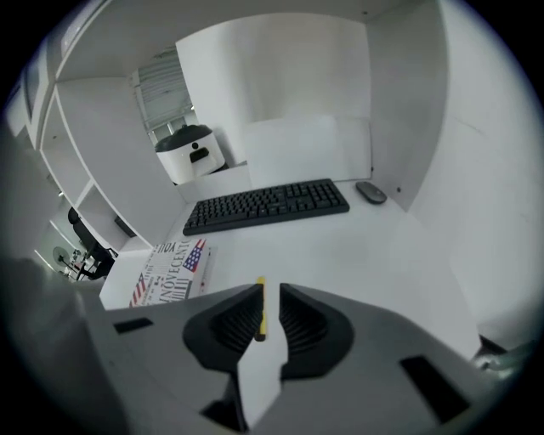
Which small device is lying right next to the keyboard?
A computer mouse
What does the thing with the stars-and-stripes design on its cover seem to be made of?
Paper
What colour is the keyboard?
Black
How much distance separates the camera from the spot at [262, 330] (millimetres)? Number only.
145
Hey, which is nearer the camera, pixel [263, 144] or pixel [367, 273]?
pixel [367, 273]
